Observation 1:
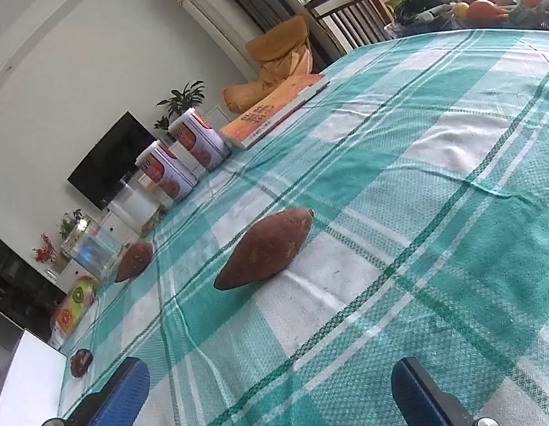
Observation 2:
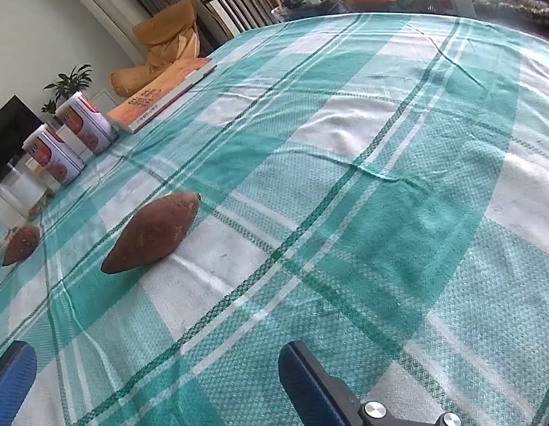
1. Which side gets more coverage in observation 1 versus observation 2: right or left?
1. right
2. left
2
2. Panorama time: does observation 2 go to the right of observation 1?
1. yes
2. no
1
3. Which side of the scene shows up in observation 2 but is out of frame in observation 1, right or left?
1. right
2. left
1
